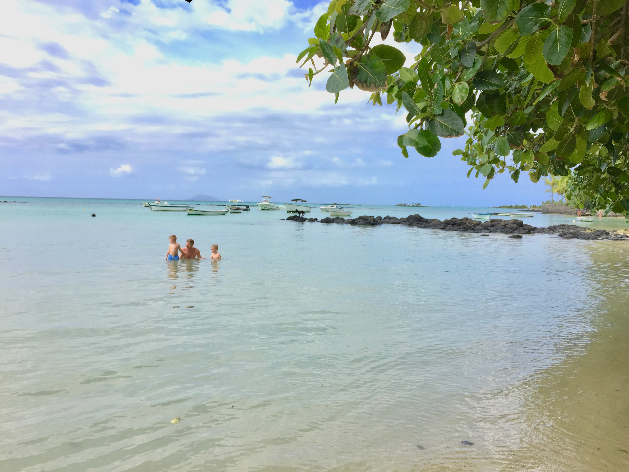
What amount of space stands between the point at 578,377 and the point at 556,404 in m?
1.06

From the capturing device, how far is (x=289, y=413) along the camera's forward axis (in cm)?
433

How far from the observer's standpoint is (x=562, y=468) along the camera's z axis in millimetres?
3383

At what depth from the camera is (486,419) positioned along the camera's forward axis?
4234 millimetres

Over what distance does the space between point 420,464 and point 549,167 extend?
4.06 metres

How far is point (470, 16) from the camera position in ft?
13.6

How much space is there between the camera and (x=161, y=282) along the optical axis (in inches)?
452

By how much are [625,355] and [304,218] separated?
44.1 meters

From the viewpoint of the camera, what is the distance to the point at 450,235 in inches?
1275

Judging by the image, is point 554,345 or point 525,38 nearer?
point 525,38

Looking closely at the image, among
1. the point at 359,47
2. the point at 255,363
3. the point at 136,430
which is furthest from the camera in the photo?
the point at 255,363

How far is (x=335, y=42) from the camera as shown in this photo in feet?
6.45

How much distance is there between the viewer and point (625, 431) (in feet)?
12.9

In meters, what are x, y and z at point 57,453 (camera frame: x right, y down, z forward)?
(-2.23, 1.88, 3.61)

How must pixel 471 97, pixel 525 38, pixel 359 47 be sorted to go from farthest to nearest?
pixel 471 97 > pixel 359 47 > pixel 525 38

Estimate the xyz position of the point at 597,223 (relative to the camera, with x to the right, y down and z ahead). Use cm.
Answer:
(3630, -164, 5338)

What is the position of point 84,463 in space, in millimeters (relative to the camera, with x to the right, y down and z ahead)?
(-1922, 1906, 3484)

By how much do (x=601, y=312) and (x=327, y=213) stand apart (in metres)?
70.3

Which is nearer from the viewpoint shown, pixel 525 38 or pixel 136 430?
pixel 525 38

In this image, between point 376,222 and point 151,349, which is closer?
point 151,349

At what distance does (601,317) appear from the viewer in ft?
27.8

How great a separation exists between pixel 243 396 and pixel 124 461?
1.43 m

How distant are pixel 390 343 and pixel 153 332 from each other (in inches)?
154
